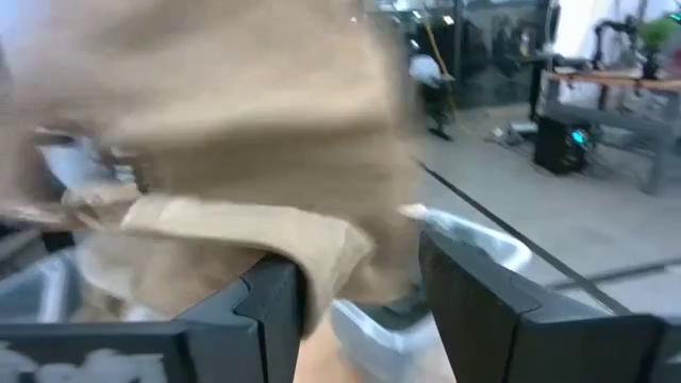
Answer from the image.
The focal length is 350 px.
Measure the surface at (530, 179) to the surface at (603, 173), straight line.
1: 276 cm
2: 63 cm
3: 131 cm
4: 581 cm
2

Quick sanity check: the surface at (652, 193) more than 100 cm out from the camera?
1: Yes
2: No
1

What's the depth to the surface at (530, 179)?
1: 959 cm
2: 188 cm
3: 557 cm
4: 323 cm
4

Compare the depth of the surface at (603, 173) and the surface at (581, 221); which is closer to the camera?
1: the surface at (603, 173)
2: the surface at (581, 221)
2

